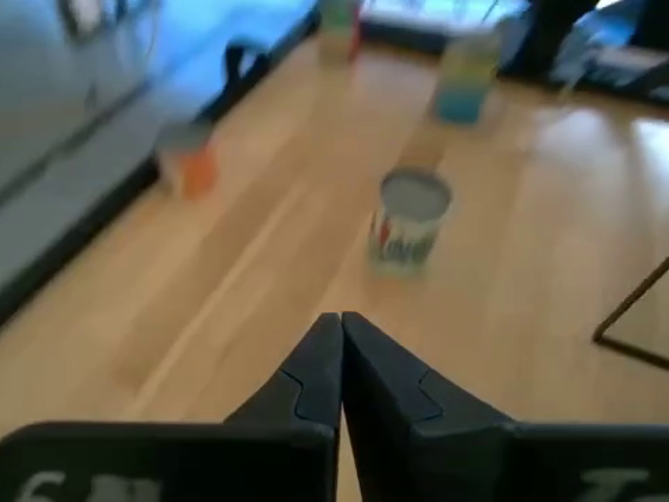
lens-to-surface at (18,113) distance: 75.0 inches.
distance the surface at (18,113) to the surface at (381,159): 81.2 inches.
range to the surface at (381,159): 22.2 inches.
the surface at (80,303) range from camera: 15.7 inches.
